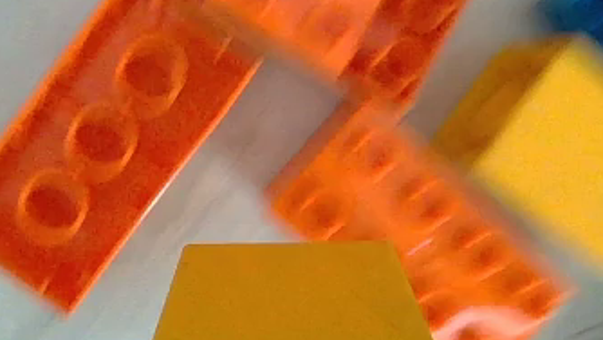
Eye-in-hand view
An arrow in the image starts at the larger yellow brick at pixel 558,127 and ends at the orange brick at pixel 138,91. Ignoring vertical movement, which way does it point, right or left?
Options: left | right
left
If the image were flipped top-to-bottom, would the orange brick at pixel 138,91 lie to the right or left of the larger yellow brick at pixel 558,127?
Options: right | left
left
